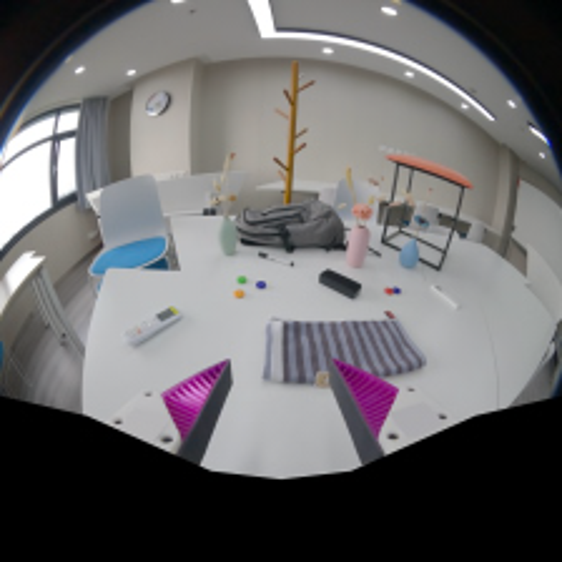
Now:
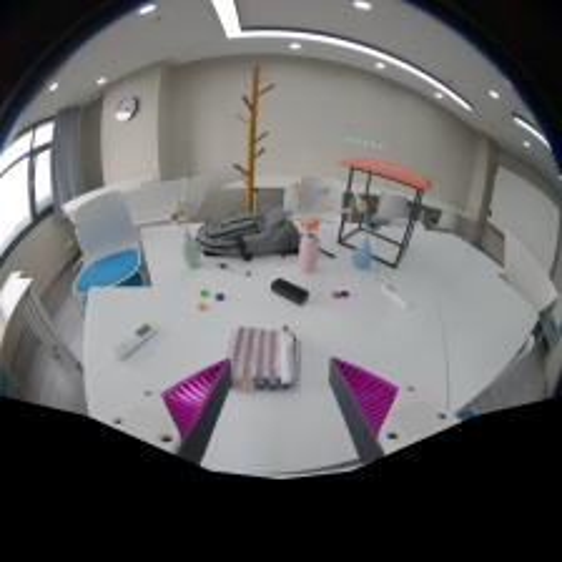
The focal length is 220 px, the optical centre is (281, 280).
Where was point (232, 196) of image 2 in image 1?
[265, 197]
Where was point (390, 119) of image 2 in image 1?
[420, 128]
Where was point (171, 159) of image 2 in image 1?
[203, 157]
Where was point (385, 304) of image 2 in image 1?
[436, 304]
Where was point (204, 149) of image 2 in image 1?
[237, 149]
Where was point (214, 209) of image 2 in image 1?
[245, 211]
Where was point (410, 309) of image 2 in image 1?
[459, 310]
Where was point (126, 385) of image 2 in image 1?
[136, 376]
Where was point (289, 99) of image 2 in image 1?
[323, 104]
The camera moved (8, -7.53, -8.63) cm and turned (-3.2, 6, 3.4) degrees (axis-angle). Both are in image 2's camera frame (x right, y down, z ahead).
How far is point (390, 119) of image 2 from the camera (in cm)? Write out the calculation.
Same point in image 1: (420, 128)
Lens distortion: too large to triangulate
Estimated depth ≈ 218.1 cm
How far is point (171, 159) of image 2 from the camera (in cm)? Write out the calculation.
Same point in image 1: (203, 157)
Lens distortion: too large to triangulate
Estimated depth ≈ 230.7 cm
